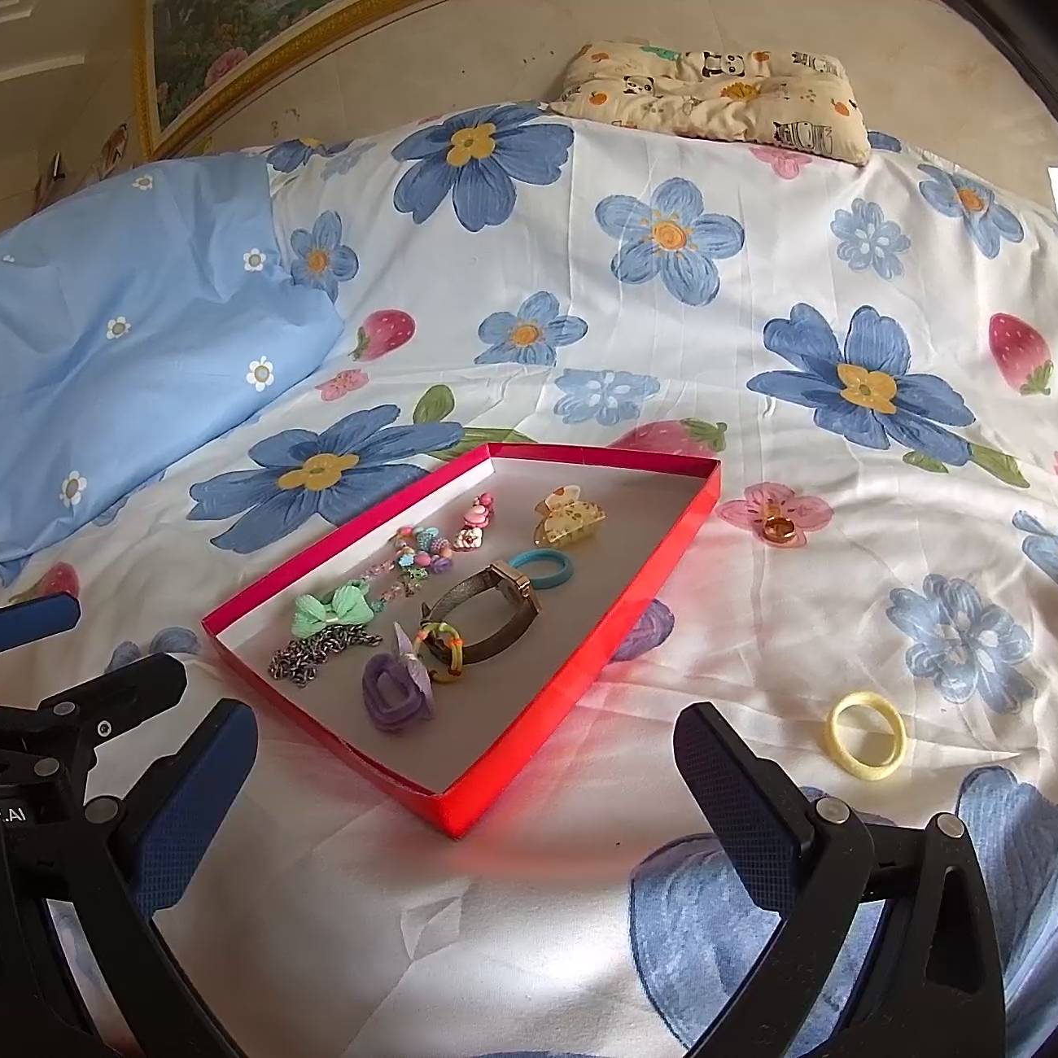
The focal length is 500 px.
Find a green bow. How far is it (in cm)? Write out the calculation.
Position in the image: (350, 608)
Edge pixels: (293, 618), (366, 601)
Apparent span = √((366 - 293)² + (618 - 601)²) = 75 px
True span ≈ 4.3 cm
Distance from the camera = focal length × true span / apparent span = 500 × 4.3 / 75 = 28.7 cm
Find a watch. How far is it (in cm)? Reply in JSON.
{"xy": [517, 589], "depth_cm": 24.8}
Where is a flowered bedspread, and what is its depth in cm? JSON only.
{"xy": [706, 277], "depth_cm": 47.4}
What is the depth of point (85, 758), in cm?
9.1
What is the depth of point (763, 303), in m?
0.458
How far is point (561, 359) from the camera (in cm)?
56.4
